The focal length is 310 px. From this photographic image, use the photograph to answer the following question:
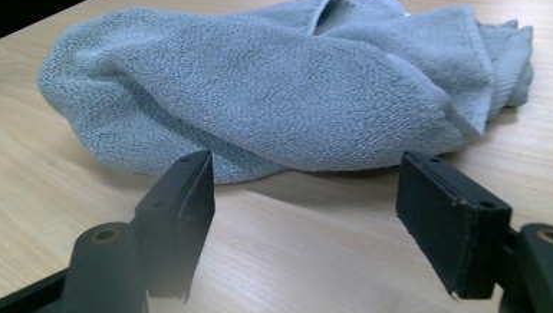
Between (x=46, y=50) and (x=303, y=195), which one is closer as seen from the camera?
(x=303, y=195)

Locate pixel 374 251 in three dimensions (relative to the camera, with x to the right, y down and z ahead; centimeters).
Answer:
(4.6, 4.5, 14.8)

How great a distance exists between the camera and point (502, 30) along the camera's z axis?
0.227m

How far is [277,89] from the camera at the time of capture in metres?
0.177

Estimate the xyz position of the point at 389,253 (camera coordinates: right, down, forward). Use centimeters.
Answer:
(5.3, 4.5, 14.6)

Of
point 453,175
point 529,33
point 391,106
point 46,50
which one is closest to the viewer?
point 453,175

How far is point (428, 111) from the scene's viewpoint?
0.486ft

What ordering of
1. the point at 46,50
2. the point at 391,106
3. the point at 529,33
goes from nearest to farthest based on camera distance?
1. the point at 391,106
2. the point at 529,33
3. the point at 46,50

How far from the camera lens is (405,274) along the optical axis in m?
0.138

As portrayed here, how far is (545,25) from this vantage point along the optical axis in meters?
0.264

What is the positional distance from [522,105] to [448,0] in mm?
188

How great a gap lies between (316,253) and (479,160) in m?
0.110

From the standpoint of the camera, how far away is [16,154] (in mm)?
263

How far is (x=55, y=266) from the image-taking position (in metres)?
0.176

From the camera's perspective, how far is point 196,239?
84 millimetres

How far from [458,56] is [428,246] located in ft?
0.487

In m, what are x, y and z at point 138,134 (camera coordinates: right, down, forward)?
(-0.089, -0.014, 0.201)

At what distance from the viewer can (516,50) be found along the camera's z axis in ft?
0.682

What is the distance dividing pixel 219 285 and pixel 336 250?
0.194 feet

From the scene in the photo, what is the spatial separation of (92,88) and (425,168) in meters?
0.204

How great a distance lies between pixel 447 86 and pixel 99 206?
23.0cm

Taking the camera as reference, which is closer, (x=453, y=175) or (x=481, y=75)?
(x=453, y=175)
